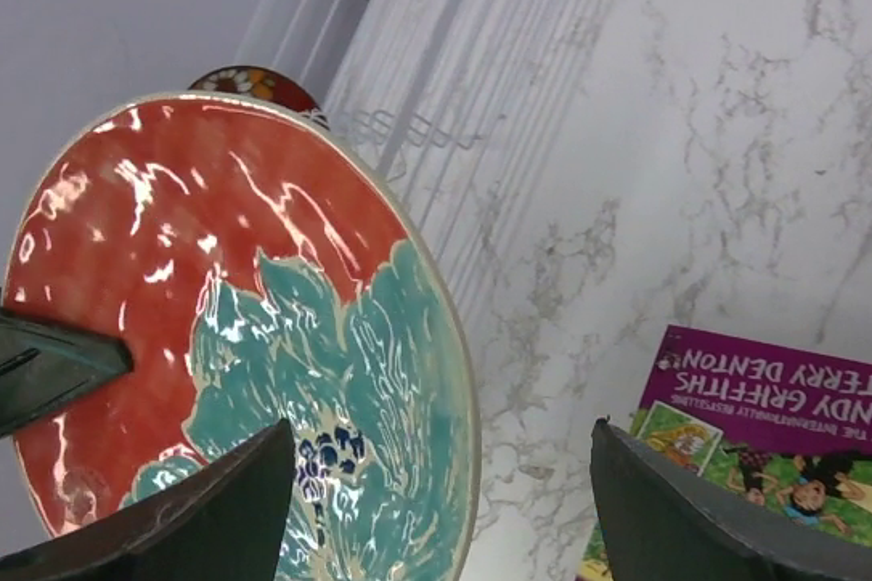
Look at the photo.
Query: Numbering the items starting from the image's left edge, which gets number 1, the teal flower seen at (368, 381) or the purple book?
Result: the teal flower
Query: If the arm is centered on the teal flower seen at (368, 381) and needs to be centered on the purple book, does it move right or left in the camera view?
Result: right
